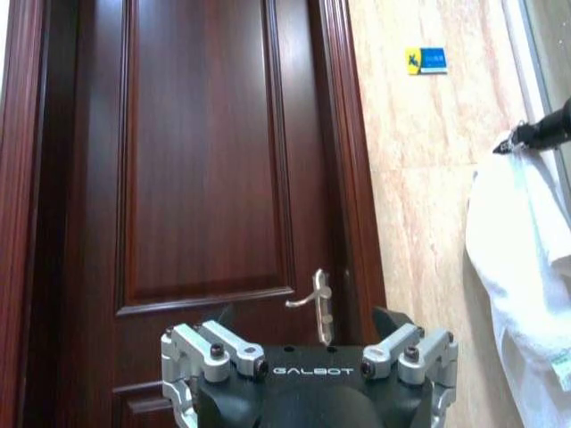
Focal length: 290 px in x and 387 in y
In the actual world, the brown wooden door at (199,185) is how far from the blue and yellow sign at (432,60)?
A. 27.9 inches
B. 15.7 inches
A. 27.9 inches

